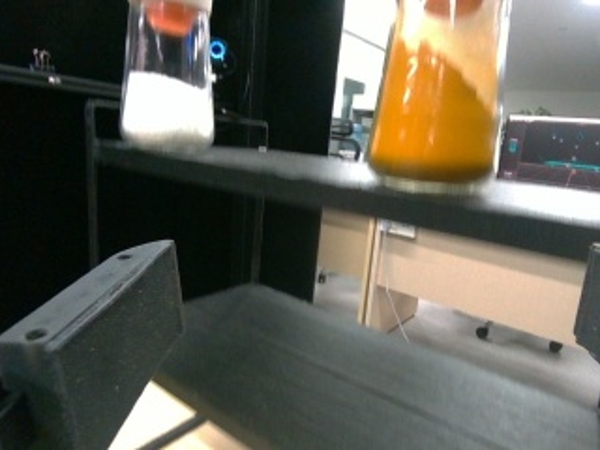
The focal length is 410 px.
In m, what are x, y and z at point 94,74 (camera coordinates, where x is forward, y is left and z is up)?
(1.262, 0.602, 0.446)

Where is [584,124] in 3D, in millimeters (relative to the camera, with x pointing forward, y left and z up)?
(1468, -1096, 389)

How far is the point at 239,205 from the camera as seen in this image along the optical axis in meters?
1.608

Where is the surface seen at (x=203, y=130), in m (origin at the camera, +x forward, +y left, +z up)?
(0.306, 0.070, 0.069)

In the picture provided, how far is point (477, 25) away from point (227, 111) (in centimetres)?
143.9

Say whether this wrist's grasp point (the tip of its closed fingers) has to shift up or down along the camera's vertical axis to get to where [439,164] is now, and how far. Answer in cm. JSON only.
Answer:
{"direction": "up", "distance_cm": 3.4}

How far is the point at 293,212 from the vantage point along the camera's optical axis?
166.2 cm

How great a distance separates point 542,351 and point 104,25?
7.287ft

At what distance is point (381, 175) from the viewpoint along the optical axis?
203mm

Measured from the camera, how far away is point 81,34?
121.6 cm

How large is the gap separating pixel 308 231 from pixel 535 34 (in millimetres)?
3478

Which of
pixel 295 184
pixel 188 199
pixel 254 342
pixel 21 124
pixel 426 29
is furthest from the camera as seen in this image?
pixel 188 199

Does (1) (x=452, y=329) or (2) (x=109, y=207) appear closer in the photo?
(2) (x=109, y=207)

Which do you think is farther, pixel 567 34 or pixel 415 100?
pixel 567 34

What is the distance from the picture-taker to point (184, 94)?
293 mm

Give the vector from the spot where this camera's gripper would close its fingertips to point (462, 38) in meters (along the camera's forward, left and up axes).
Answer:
(0.059, -0.051, 0.088)

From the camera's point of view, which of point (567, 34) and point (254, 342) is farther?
point (567, 34)

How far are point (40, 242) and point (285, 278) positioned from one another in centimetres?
84.4

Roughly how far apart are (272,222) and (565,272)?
3.460ft

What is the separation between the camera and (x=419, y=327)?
6.739ft

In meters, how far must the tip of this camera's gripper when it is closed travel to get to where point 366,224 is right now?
1.715

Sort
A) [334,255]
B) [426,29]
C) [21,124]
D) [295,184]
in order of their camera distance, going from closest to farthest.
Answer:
[426,29] < [295,184] < [21,124] < [334,255]

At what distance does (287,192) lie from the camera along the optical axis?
0.220 meters

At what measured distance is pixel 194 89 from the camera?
29.7cm

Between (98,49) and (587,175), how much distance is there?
1750 millimetres

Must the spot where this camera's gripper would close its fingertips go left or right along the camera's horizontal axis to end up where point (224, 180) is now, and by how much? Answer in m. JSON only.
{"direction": "left", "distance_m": 0.064}

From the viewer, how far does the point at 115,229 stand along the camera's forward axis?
4.587 feet
